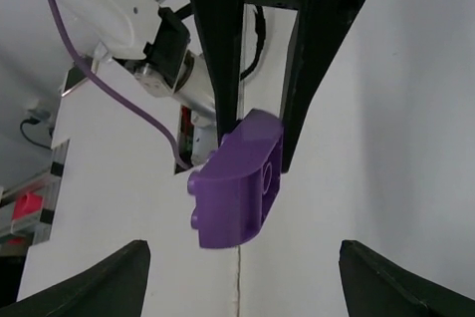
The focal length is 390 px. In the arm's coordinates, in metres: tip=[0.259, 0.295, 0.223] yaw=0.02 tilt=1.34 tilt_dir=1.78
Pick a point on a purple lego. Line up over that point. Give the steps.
Purple lego: pixel (235, 188)
Where the gripper would land: (242, 251)
Error right in the picture ≈ 0.013 m
Error up in the picture ≈ 0.015 m
Picture right, in the arm's axes = (cos(yaw), sin(yaw)) = (cos(0.02), sin(0.02)) = (1.000, 0.020)
Picture up, in the arm's axes = (-sin(yaw), cos(yaw)) = (-0.020, 1.000)
Move = error right · picture right + error up · picture up = 0.013 · (1.000, 0.020) + 0.015 · (-0.020, 1.000) = (0.013, 0.015) m
Goal = tip + move = (0.259, 0.295) + (0.013, 0.015) = (0.272, 0.310) m
Distance to move = √(0.013² + 0.015²) = 0.01985 m
Lined up already (within 0.02 m)? 0.01985 < 0.02, so yes
